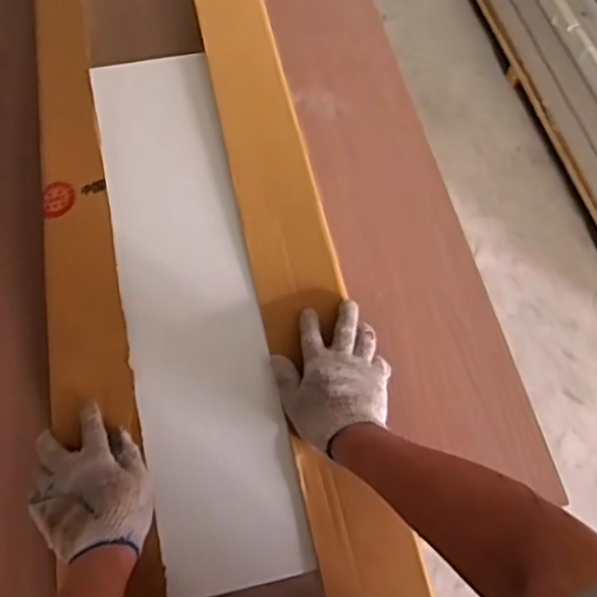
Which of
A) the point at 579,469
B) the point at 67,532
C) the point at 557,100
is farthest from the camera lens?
the point at 557,100

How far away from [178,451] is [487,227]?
1.613 metres

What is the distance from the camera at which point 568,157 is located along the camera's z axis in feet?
6.609

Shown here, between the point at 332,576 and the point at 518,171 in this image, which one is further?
the point at 518,171

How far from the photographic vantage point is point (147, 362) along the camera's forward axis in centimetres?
75.1

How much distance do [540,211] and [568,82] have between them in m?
0.417

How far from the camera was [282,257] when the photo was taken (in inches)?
32.25

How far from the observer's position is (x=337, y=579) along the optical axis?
669 millimetres

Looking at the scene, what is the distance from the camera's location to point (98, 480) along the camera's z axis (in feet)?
2.134

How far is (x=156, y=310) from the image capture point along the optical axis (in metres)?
0.774

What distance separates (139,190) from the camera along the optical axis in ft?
2.726

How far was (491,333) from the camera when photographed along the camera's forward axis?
0.871 meters

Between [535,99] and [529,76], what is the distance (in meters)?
0.111

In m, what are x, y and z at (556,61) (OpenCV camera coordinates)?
(0.839, -0.770, 1.969)

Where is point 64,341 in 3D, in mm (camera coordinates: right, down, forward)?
(-289, 53, 766)

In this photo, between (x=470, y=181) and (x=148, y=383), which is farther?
(x=470, y=181)

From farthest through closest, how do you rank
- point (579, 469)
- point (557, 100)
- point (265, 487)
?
point (557, 100)
point (579, 469)
point (265, 487)

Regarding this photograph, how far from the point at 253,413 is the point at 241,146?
387 mm

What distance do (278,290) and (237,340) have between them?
0.277 ft

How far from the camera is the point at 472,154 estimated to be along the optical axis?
2.109 metres

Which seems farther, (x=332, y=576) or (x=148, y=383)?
(x=148, y=383)

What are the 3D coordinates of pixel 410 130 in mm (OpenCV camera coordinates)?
(183, -276, 1000)

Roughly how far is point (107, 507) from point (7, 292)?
39.5cm
